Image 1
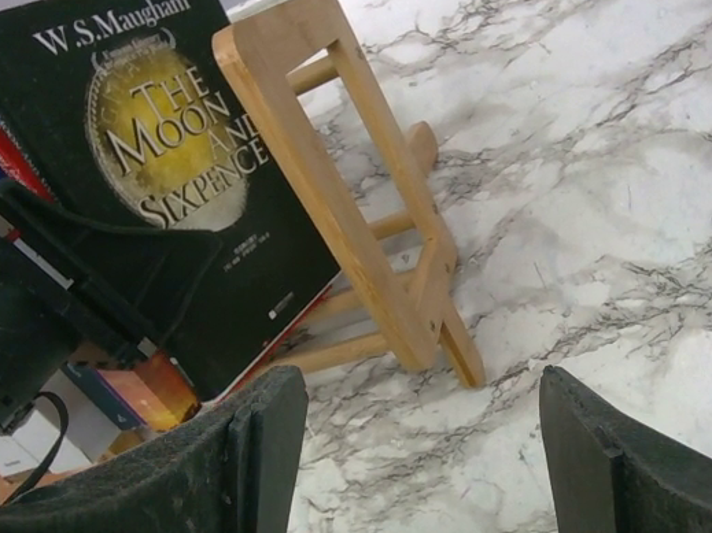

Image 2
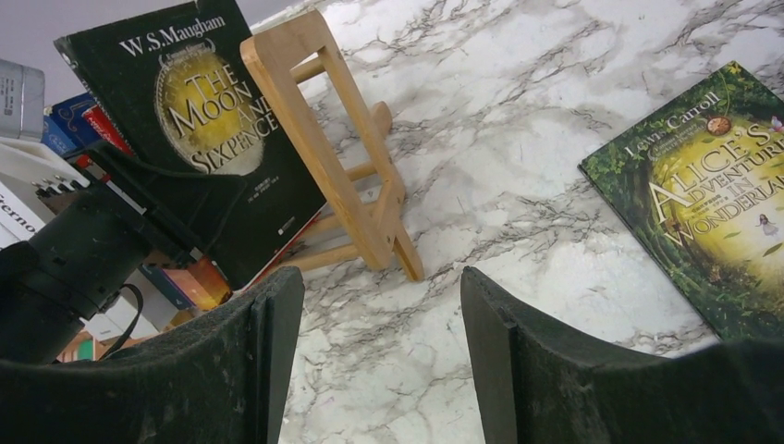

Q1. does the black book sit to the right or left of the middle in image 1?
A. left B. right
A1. A

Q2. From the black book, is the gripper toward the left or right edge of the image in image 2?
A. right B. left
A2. A

